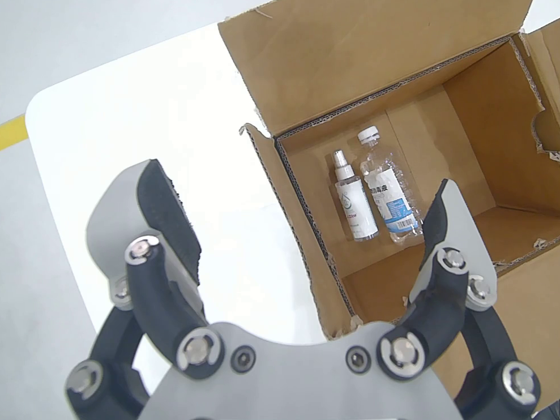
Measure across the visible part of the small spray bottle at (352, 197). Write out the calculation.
Actual span ~ 14.1 cm
Opposite edges: (336, 150), (367, 239)
Apparent span = sqrt((367 - 336)**2 + (239 - 150)**2) = 94 px
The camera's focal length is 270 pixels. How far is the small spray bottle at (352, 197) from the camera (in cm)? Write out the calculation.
Distance from the camera = focal length * actual span / apparent span = 270 * 14.1 / 94 = 40.5 cm
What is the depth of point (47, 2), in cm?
104.5
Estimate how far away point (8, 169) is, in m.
1.04
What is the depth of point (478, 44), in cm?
28.3
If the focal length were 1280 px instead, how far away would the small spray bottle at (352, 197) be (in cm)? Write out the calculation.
Distance from the camera = focal length * actual span / apparent span = 1280 * 14.1 / 94 = 192.0 cm
